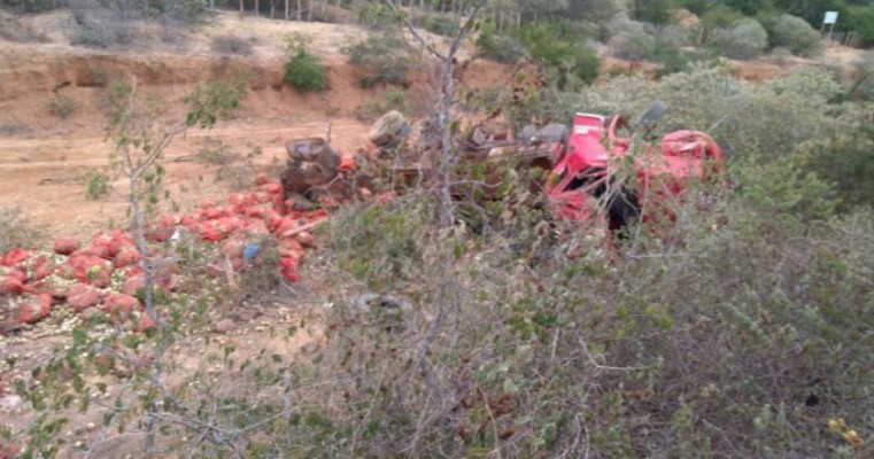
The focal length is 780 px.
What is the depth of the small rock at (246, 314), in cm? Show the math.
Opposite edges: (234, 315), (263, 312)
Physical span ≈ 19.0 cm
Span in pixels = √((263 - 234)² + (315 - 312)²) = 29 px
Depth = focal length · physical span / span in pixels = 780 · 19.0 / 29 = 511.0 cm
